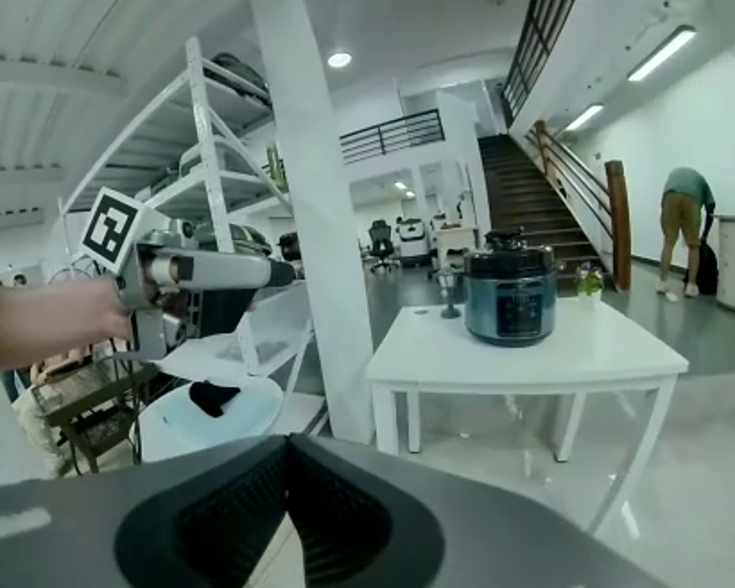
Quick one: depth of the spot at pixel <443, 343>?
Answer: 808 mm
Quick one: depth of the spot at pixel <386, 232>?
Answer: 6237 mm
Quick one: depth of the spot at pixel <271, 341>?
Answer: 1206 mm
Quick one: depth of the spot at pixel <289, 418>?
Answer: 1409 mm
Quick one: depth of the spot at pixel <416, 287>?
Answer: 4149 mm
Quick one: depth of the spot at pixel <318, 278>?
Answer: 1274 mm
